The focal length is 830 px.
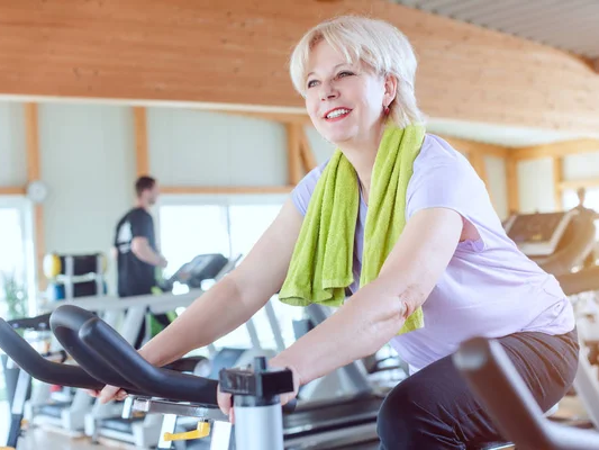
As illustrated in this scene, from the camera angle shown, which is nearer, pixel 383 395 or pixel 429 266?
pixel 429 266

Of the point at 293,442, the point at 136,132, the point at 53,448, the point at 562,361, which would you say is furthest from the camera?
the point at 136,132

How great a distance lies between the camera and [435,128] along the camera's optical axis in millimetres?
12701

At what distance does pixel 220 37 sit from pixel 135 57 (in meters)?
0.66

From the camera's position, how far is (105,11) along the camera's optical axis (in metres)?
5.10

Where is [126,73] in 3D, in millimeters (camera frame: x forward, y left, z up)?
(5185, 1077, 941)

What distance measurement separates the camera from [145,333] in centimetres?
551

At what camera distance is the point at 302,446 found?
3.84 metres

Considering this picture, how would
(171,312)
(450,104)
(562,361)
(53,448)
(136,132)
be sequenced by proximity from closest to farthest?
(562,361), (53,448), (171,312), (450,104), (136,132)

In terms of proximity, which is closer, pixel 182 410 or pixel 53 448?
pixel 182 410

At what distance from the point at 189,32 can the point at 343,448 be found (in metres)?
2.96

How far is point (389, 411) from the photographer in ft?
4.03

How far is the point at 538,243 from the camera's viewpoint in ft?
14.0

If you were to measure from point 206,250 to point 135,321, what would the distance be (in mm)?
5026

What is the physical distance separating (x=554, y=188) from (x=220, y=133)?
21.0 feet

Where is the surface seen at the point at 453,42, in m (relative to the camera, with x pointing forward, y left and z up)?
(6.95, -1.29, 1.53)

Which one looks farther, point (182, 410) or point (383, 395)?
point (383, 395)

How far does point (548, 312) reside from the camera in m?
1.42

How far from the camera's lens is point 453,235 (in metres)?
1.20

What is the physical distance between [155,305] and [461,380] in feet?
13.6

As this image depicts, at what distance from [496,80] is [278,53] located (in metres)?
2.36

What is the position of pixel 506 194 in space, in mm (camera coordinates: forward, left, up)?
(14795, -3680, 550)

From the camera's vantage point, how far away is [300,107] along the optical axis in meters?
5.85
